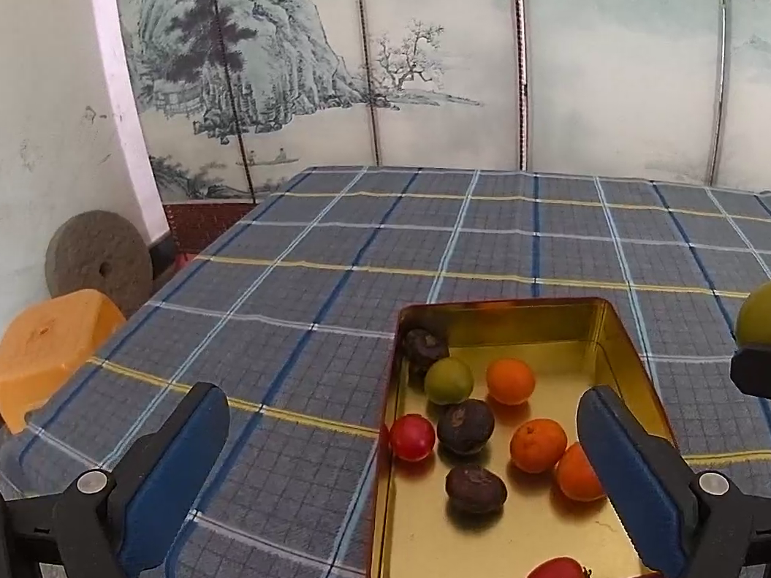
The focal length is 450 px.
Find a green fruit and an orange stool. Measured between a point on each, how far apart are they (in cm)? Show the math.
Green fruit: at (449, 381), depth ≈ 31.3 cm
Orange stool: at (52, 341), depth ≈ 68.3 cm
Difference across the image ≈ 72.9 cm
Depth difference = 68.3 - 31.3 = 37.0 cm
Total distance = √(difference across the image² + depth difference²) = √(72.9² + 37.0²) = 81.8 cm
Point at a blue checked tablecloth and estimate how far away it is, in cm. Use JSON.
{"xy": [544, 232], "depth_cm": 55.7}
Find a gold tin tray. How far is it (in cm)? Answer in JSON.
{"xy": [617, 348], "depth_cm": 31.8}
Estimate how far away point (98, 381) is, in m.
0.369
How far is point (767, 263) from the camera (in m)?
0.439
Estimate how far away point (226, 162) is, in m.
1.530
